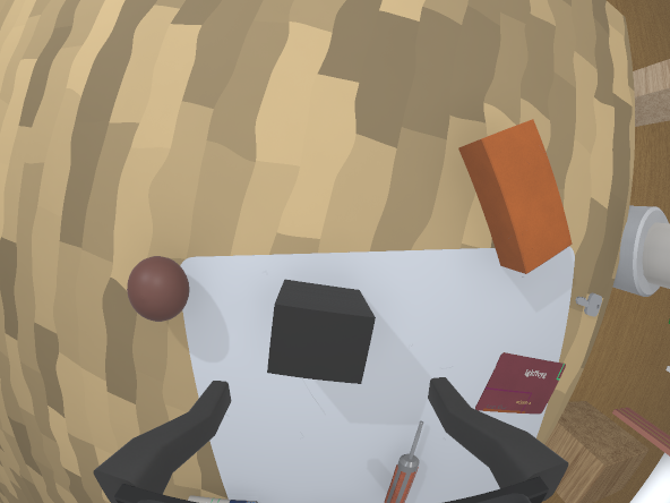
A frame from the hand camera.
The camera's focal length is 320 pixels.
**Question:** How far from the camera would you say the key at <590, 304> is? No need to be exact.
**Answer:** 213 millimeters

**Question:** How far from the camera would you say the box at <518, 196> is? No need to be exact.
**Answer:** 165 millimeters

**Question:** How far from the camera would you say the card at <520, 384> is? No need to be exact.
**Answer:** 219 millimeters

**Question:** How far from the camera would you say the screwdriver at <403, 477> is? No need to be exact.
**Answer:** 205 millimeters

**Question:** How far from the camera would you say the spot at pixel <119, 358> is? No need to be exact.
**Answer:** 194 millimeters

**Question:** How far from the camera would you say the block at <320, 332> is? No need to be exact.
**Answer:** 145 millimeters

